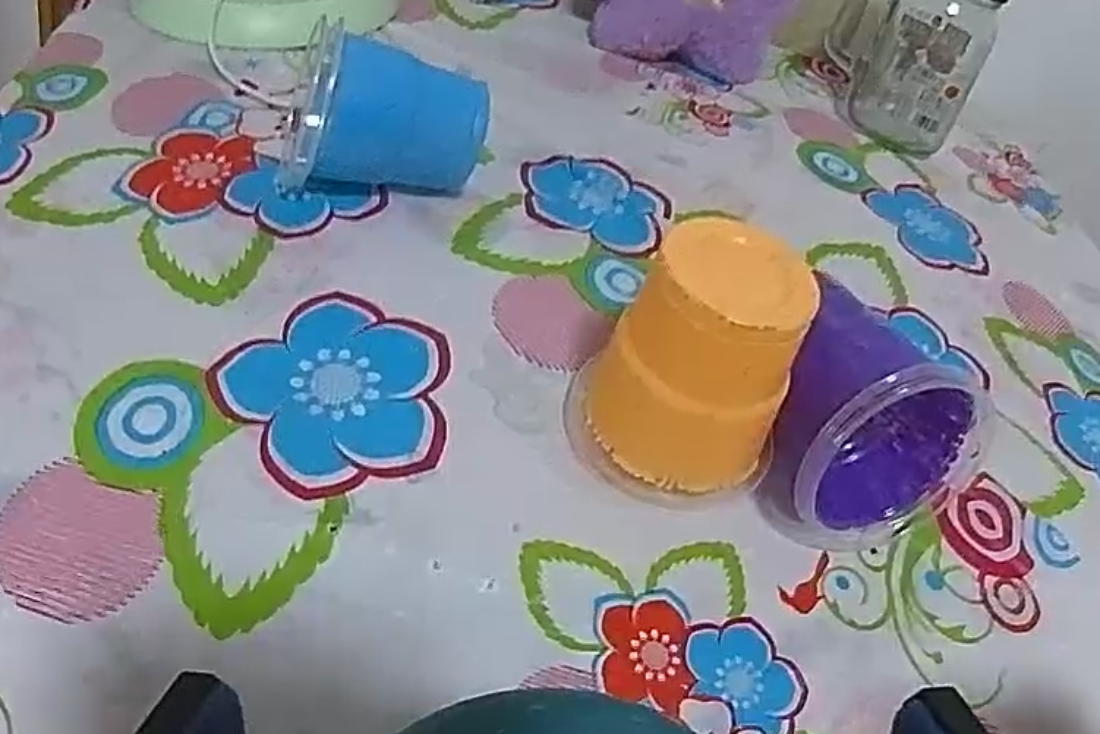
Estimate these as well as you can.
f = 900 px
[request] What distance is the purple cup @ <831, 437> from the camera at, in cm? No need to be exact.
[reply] Maybe 28 cm.
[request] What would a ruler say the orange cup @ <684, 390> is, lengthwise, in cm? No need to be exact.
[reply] Maybe 9 cm.
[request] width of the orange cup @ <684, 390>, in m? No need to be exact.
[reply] I'd say 0.06 m.
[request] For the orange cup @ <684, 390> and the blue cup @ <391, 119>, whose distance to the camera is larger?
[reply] My answer is the blue cup.
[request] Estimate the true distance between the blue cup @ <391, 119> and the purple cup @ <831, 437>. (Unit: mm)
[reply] I get 218 mm.
